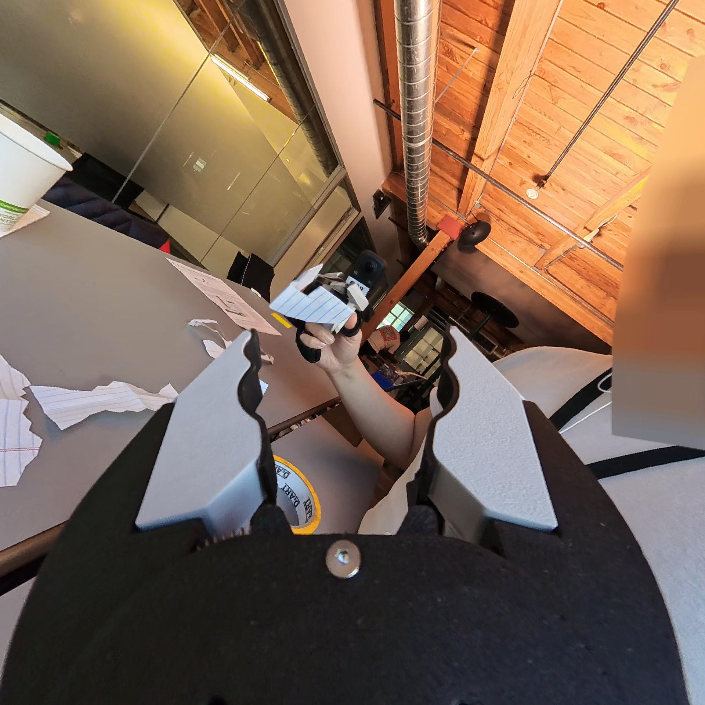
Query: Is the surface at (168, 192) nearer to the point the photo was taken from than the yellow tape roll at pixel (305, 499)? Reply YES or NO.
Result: NO
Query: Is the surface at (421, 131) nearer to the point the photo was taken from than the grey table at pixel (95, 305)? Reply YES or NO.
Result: NO
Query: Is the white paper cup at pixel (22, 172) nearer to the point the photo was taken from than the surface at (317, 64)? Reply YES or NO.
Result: YES
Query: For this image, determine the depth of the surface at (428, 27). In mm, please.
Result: 1640 mm
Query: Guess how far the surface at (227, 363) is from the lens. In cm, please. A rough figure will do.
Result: 11 cm
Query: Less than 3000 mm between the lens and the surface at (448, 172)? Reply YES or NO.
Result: NO
